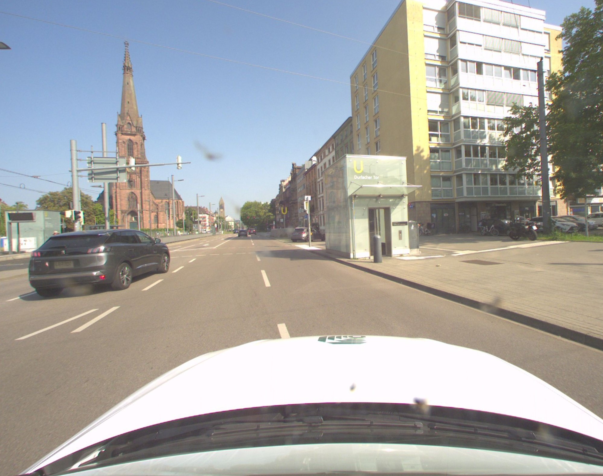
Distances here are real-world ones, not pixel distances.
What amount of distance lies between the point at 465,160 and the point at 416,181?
513cm

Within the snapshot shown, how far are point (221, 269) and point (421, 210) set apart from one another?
2085 centimetres

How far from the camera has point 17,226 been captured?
97.6 ft

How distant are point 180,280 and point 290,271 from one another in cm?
341

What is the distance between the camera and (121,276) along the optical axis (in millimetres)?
8204

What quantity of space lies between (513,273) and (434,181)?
853 inches

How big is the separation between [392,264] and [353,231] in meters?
2.33

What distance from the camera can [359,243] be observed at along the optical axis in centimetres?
1186

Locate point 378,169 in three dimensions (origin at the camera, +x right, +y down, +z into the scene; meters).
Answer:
(3.32, -2.88, 11.93)

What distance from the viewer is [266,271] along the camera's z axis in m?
10.9

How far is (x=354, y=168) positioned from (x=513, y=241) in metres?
10.9

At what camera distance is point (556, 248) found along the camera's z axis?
11.2 meters

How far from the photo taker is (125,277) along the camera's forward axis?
8404 millimetres

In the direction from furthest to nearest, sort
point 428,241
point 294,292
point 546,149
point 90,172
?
point 428,241 → point 90,172 → point 546,149 → point 294,292

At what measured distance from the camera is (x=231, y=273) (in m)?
10.8

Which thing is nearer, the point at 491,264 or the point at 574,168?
the point at 491,264

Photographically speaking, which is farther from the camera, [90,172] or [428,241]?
[428,241]

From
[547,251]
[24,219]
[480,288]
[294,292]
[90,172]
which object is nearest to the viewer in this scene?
[480,288]

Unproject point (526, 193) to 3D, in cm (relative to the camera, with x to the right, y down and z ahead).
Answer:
(2308, -449, 2697)

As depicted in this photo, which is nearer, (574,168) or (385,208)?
(385,208)

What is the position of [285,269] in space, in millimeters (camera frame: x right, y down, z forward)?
(-510, 1141, 11178)

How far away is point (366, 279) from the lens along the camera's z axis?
8391 millimetres

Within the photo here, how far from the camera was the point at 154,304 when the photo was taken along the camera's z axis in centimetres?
681
